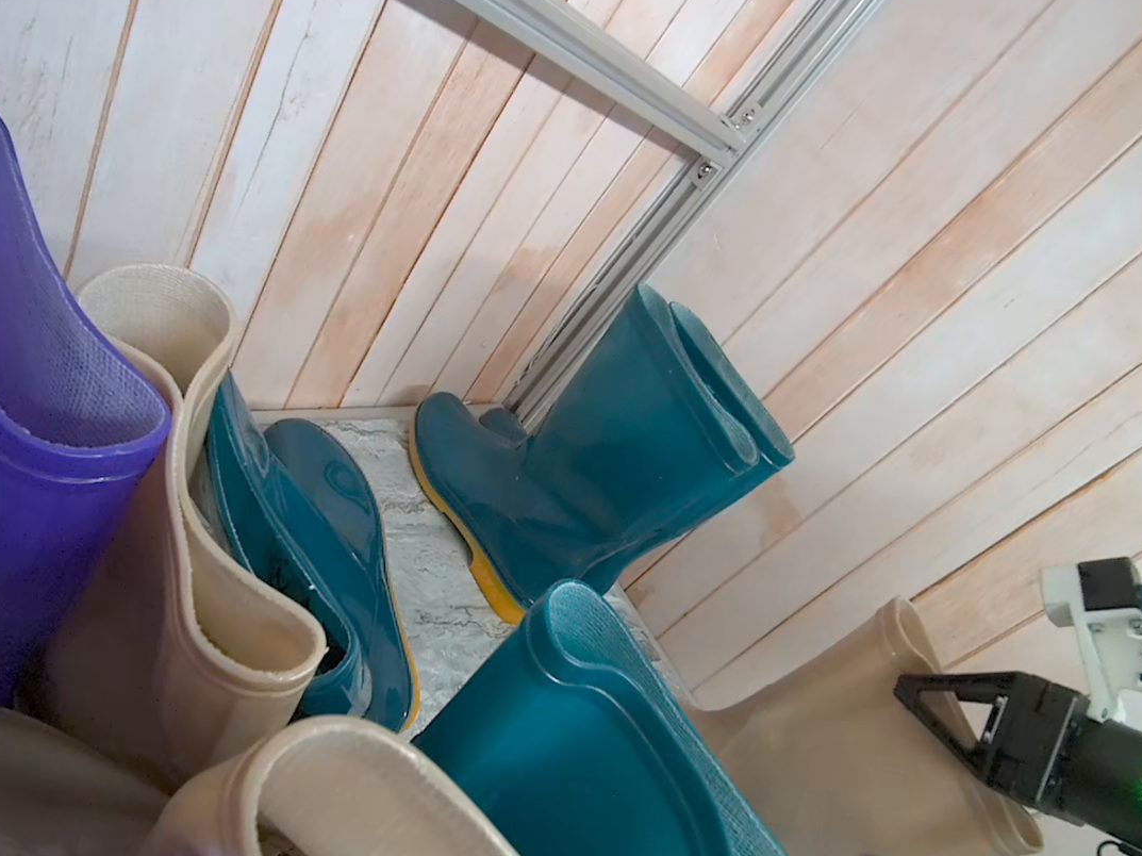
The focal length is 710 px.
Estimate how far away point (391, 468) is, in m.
0.68
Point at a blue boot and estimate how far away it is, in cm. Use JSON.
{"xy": [658, 439], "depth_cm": 54.2}
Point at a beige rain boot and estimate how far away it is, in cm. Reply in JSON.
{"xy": [367, 803], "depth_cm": 15.7}
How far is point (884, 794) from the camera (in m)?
0.46
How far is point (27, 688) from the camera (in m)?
0.33
